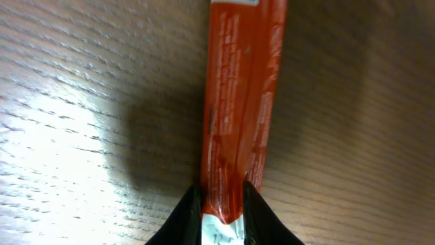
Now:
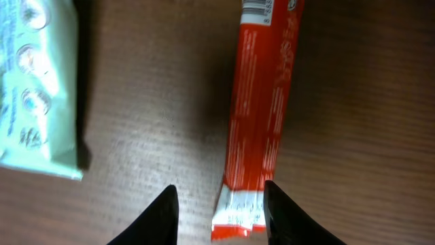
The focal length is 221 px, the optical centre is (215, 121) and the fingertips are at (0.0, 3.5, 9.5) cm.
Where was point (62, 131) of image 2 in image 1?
out of view
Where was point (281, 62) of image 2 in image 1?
[271, 58]
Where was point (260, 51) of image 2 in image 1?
[245, 43]
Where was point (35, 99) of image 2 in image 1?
out of view
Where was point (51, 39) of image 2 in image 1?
out of view
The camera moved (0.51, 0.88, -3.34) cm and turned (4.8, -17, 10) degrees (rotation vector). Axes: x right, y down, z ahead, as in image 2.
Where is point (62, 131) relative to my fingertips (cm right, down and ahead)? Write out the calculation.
In image 1: out of view, so can't triangulate
Depth ≈ 10.5 cm
Right of the camera = (x - centre x) × depth / focal length = (62 - 215) × 10.5 / 221 = -7.3 cm
Down from the camera = (y - centre y) × depth / focal length = (131 - 121) × 10.5 / 221 = 0.5 cm
From the fingertips = (right, down, depth) - fingertips = (-7.3, 0.5, 10.5) - (0.0, 3.5, 9.5) = (-7.3, -3.0, 1.0) cm
Between the fingers? no
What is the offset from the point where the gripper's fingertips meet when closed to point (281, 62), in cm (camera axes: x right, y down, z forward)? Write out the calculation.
In image 1: (271, 58)
Lens distortion: small
With the camera's turn undone = (271, 58) rotated by (-4.8, 17, -10) degrees = (334, 56)
Shift in x = 334 - 281 = 53 px
Pixels from centre = 334 - 215 = 119 px
Depth = (focal length × move right - pixels from centre × move ahead) / shift = (221 × 0.51 - 119 × (-3.34)) / 53 = (112.71 - (-397.46)) / 53 = 510.17 / 53 = 9.6 cm
Right of the camera = (x - centre x) × depth / focal length = (281 - 215) × 9.6 / 221 = 2.9 cm
Down from the camera = (y - centre y) × depth / focal length = (62 - 121) × 9.6 / 221 = -2.6 cm
From the fingertips = (right, down, depth) - fingertips = (2.9, -2.6, 9.6) - (0.0, 3.5, 9.5) = (2.9, -6.1, 0.1) cm
Between the fingers? no
